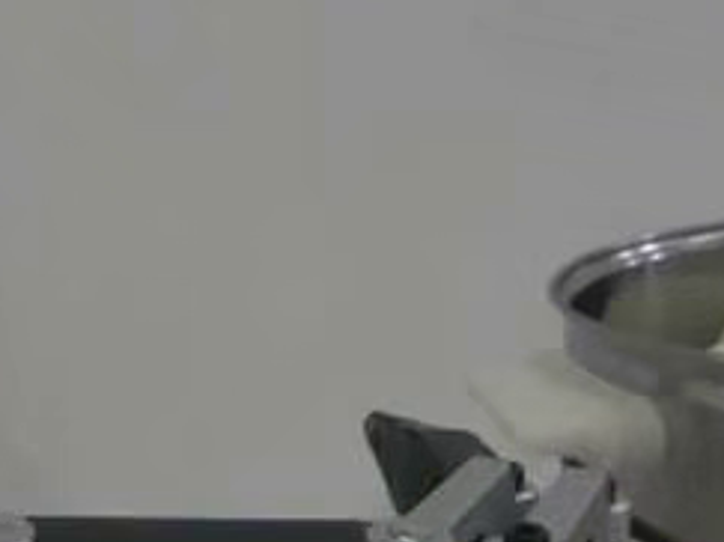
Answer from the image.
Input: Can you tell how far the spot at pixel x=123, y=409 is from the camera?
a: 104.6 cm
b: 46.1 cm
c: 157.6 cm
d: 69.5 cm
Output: d
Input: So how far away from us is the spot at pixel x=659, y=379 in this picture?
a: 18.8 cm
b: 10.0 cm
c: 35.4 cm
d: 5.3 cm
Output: c
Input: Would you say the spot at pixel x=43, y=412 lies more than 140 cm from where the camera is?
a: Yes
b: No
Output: b
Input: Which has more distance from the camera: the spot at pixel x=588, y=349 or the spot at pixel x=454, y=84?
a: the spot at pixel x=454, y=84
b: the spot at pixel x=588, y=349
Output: a
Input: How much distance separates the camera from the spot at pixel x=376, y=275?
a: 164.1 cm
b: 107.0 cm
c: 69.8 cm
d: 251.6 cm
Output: c
